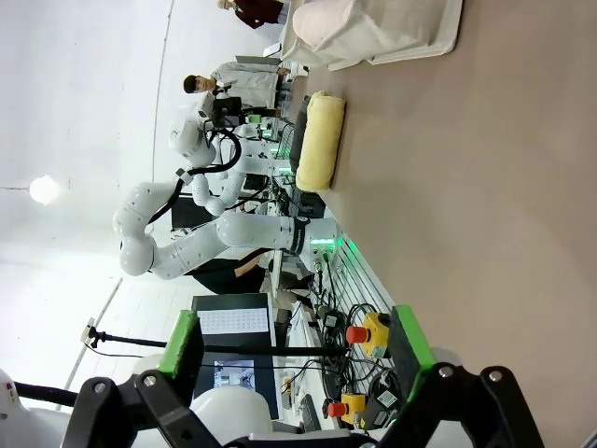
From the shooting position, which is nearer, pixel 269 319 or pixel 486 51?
pixel 486 51

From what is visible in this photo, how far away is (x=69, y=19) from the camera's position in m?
3.334

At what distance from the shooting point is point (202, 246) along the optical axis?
3.391 feet

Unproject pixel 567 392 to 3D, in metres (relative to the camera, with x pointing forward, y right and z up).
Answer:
(0.156, 0.180, -0.109)

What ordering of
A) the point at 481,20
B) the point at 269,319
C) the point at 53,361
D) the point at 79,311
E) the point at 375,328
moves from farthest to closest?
the point at 79,311 > the point at 53,361 > the point at 269,319 > the point at 375,328 > the point at 481,20

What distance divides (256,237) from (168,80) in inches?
161.98

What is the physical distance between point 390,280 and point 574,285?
28.4cm

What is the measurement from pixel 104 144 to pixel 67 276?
1894 mm

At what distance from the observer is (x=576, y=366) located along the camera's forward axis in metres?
0.156

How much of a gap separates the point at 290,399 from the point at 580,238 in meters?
1.462

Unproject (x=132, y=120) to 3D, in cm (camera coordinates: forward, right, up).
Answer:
(413.9, -230.0, 151.1)

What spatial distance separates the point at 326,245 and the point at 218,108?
0.535 metres

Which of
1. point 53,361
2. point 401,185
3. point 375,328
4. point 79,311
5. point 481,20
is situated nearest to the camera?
point 481,20

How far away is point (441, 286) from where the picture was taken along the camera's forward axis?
330mm

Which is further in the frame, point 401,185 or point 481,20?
point 401,185

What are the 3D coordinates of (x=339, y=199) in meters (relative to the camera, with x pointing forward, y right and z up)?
(0.700, 0.082, 0.064)

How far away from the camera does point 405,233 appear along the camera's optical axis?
0.419 m

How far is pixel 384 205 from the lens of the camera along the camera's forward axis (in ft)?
1.591

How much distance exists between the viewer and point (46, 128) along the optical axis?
3.686m

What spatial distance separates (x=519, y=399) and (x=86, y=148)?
5102mm

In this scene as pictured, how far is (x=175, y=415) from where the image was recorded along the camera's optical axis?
0.078 metres

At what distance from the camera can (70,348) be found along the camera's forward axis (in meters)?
2.508
